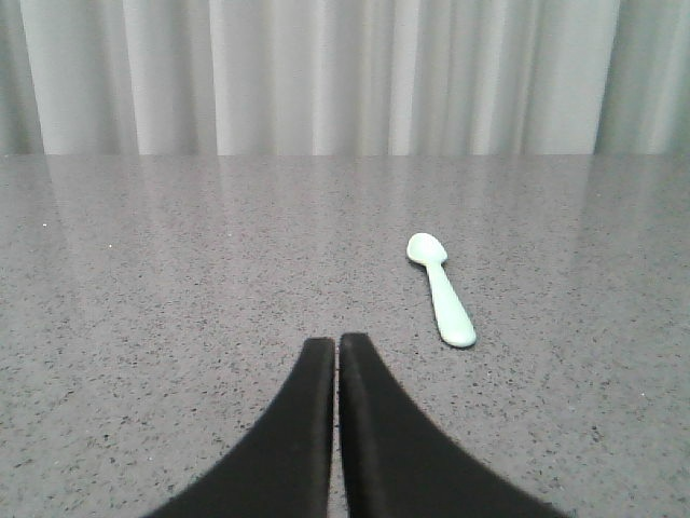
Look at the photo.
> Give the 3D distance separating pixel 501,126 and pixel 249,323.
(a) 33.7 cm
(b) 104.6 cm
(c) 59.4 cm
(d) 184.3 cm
c
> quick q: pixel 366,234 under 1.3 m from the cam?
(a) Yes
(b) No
a
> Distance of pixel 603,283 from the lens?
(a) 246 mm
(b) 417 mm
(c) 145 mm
b
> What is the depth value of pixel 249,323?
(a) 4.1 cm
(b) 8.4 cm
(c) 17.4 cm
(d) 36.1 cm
d
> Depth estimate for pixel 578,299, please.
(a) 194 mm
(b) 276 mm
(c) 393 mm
c
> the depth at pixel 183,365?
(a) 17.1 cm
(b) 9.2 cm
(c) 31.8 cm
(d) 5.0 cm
c
